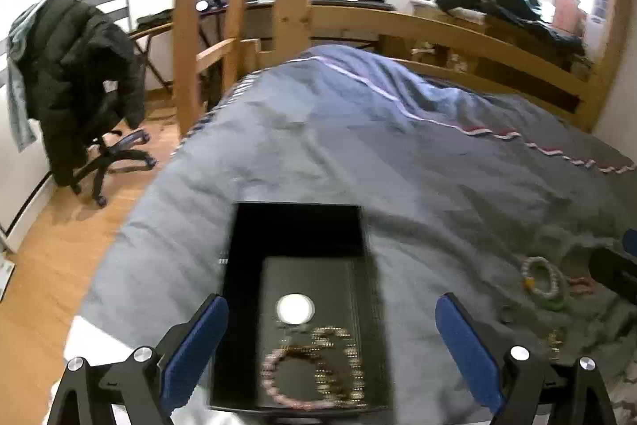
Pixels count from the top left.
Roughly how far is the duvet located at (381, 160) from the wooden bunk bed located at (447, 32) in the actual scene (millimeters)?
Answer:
561
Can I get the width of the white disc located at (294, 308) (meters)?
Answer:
0.036
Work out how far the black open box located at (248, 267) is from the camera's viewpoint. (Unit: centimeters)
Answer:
25.7
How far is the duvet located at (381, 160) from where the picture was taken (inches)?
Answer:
14.0
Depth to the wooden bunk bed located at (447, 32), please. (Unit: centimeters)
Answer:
57.5
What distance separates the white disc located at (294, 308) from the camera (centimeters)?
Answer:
24.6
